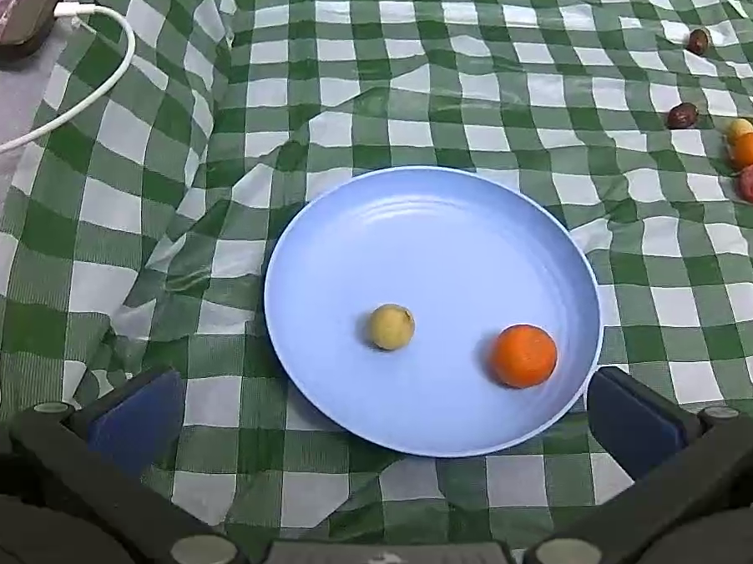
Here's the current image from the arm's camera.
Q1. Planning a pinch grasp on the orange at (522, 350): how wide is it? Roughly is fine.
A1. 4 cm

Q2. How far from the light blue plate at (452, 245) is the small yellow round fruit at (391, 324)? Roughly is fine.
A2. 8 cm

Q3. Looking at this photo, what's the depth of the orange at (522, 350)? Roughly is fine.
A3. 33 cm

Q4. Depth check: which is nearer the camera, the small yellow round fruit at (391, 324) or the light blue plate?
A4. the small yellow round fruit

